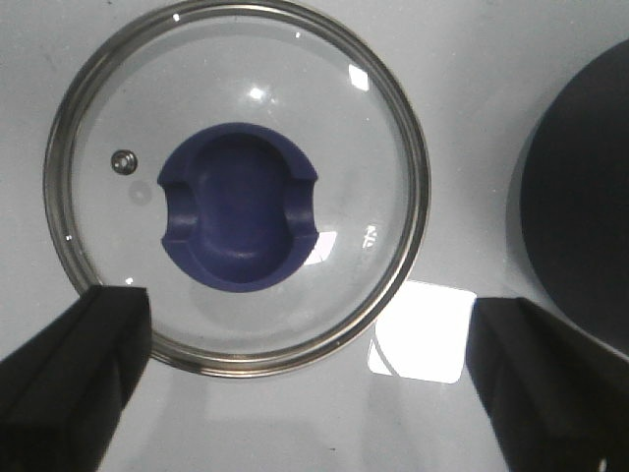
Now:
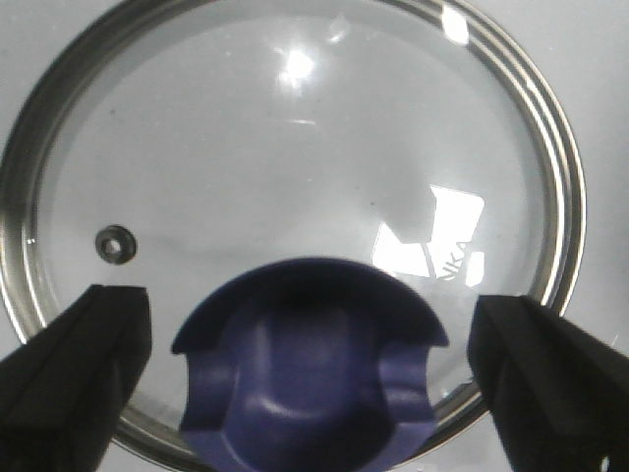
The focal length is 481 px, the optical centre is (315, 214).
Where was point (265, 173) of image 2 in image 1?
hidden
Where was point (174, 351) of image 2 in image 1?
[158, 182]
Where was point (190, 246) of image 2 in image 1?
hidden
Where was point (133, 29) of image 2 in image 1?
[140, 41]
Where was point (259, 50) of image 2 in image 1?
[216, 53]
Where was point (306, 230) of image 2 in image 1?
hidden
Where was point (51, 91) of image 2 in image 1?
[88, 77]
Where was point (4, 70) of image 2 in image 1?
[60, 66]
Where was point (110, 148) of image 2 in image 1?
[121, 115]
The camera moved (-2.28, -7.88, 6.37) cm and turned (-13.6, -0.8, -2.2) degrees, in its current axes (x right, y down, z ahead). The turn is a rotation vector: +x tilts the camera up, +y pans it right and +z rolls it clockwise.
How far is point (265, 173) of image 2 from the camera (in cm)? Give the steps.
Match in image 1: hidden, so can't triangulate
Estimated depth ≈ 14.4 cm
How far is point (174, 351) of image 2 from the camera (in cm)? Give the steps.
Match in image 1: (158, 182)
Lens distortion: small
Without the rotation = (158, 182) rotated by (13.6, 0.8, 2.2) degrees = (162, 57)
Disparity in y = 57 - 351 = -294 px
Pixels from centre = 57 - 214 = -157 px
Depth = (focal length × move down - pixels from centre × move ahead) / disparity = (481 × (-7.88) - (-157) × 6.37) / (-294) = (-3790.28 - (-1000.09)) / (-294) = -2790.19 / (-294) = 9.5 cm
